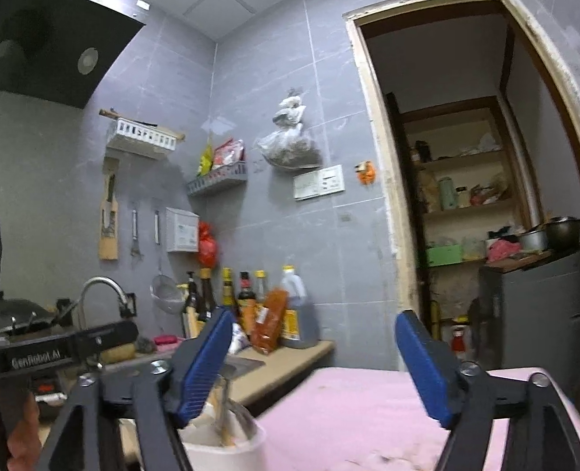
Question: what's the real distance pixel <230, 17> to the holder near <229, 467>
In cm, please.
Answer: 168.9

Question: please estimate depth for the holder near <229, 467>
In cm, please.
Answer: 13.4

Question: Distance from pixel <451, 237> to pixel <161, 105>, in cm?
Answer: 198.7

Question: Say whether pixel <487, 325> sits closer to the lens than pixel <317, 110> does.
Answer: No

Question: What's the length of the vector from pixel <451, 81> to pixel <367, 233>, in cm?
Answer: 179.3

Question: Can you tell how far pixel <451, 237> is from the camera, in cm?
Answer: 175.0

